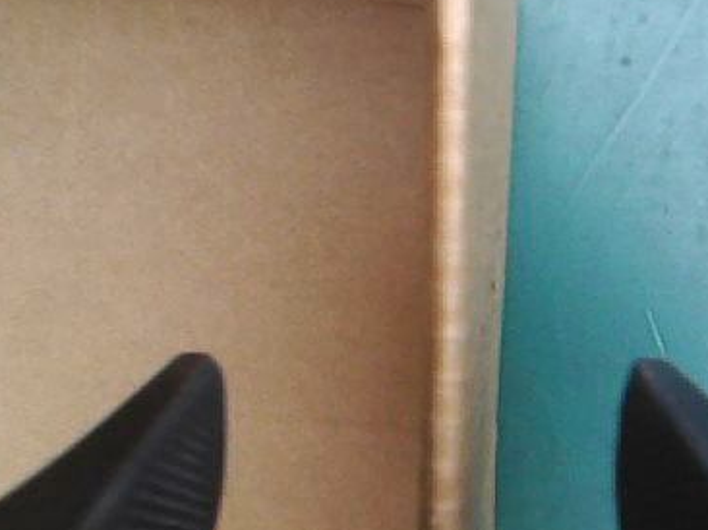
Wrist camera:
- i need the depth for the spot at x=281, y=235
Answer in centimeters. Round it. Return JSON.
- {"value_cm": 21}
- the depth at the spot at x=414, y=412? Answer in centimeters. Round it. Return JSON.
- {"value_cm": 20}
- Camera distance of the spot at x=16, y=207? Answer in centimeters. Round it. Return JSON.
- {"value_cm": 22}
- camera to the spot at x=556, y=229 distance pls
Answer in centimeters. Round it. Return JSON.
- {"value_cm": 20}
